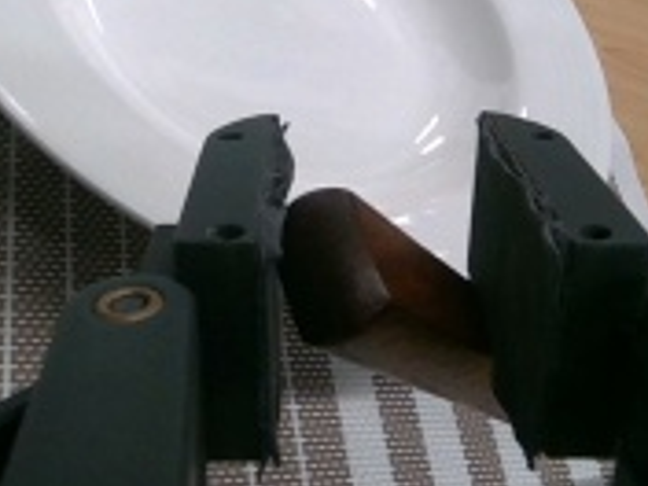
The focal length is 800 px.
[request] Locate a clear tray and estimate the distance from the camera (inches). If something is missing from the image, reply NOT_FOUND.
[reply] NOT_FOUND
